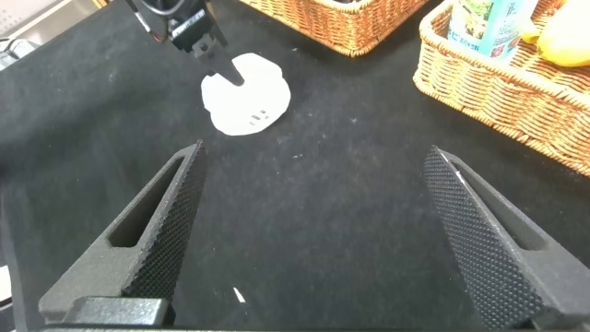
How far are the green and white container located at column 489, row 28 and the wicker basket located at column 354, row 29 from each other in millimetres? 138 millimetres
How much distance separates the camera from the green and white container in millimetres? 257 millimetres
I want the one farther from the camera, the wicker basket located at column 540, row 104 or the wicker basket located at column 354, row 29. The wicker basket located at column 354, row 29
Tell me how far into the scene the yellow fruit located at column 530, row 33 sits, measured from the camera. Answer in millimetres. 308 millimetres
